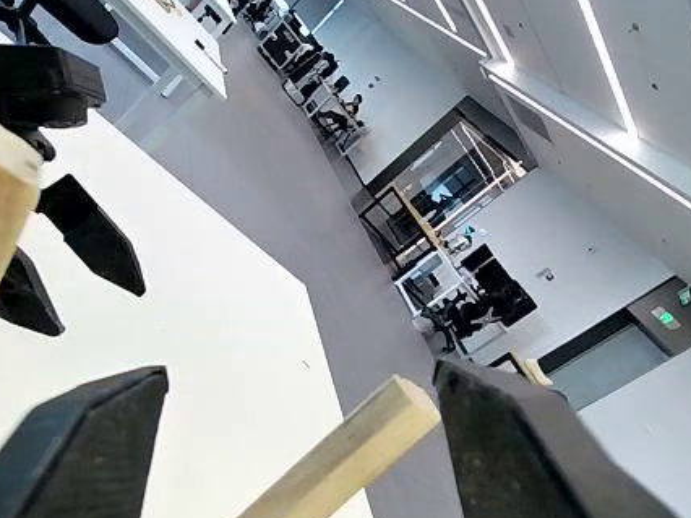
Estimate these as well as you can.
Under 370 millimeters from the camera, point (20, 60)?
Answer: Yes
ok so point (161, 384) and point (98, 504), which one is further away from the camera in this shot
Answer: Point (161, 384)
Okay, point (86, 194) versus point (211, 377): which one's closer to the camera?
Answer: Point (86, 194)
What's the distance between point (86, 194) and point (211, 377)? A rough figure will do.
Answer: Around 273 millimeters
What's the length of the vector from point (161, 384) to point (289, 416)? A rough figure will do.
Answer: Around 496 millimeters
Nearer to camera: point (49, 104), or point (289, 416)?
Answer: Point (49, 104)
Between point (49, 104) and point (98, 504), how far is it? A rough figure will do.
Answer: Around 205 millimeters
